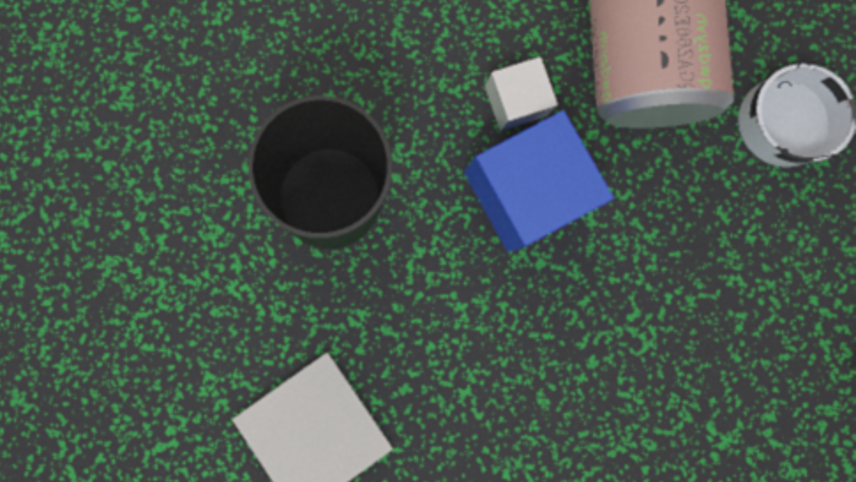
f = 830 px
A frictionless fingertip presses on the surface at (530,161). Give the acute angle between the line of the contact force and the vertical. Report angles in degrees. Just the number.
0
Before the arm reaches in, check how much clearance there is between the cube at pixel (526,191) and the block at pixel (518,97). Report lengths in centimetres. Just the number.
0.6
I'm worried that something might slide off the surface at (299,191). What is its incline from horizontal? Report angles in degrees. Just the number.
0
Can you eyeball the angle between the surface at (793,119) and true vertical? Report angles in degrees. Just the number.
90
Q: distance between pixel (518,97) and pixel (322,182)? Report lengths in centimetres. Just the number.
9.1
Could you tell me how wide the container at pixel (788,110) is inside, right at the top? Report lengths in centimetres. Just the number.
3.8
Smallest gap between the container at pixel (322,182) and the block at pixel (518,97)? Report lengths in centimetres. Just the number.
5.8
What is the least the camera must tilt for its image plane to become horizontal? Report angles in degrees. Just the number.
6
